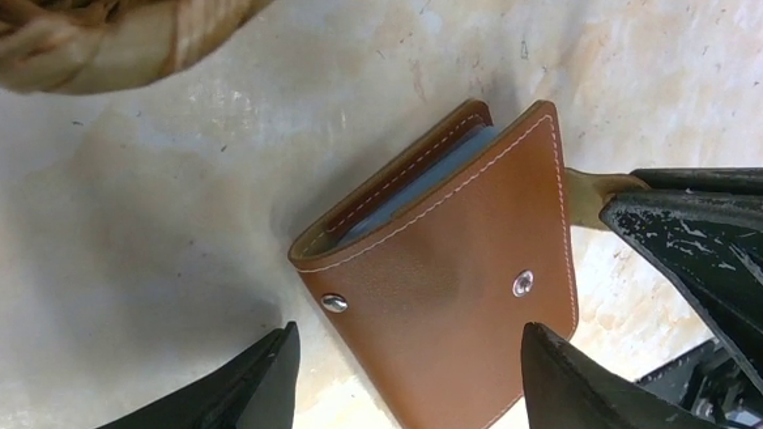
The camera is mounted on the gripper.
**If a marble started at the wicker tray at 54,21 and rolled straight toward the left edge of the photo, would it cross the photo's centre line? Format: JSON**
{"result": "no"}

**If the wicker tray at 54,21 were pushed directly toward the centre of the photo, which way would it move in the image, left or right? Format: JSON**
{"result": "right"}

